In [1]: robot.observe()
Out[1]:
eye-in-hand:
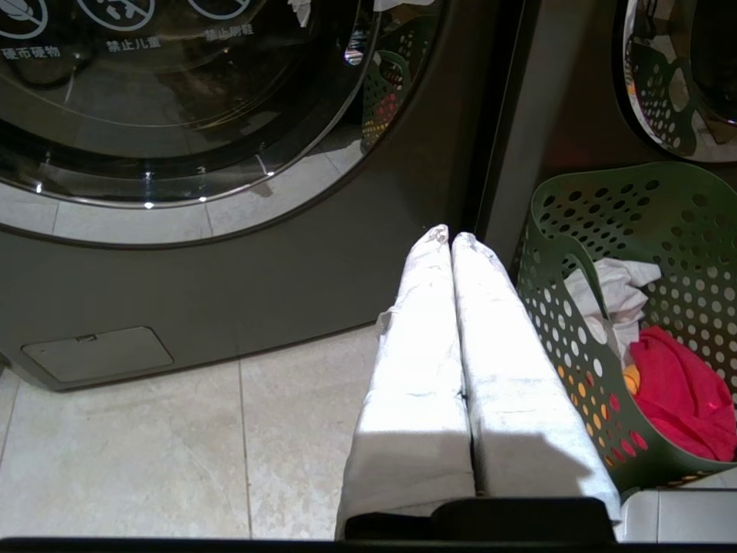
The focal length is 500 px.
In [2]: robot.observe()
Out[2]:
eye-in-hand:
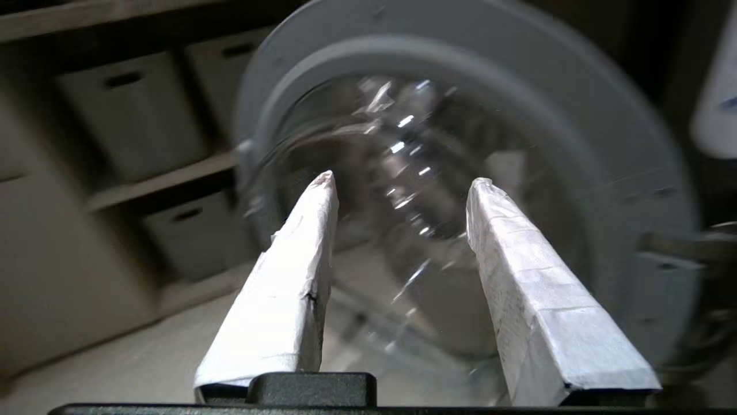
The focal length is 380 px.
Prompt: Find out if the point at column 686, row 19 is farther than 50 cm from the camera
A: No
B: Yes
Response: A

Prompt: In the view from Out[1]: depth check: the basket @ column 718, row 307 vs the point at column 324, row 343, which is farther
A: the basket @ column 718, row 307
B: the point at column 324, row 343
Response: B

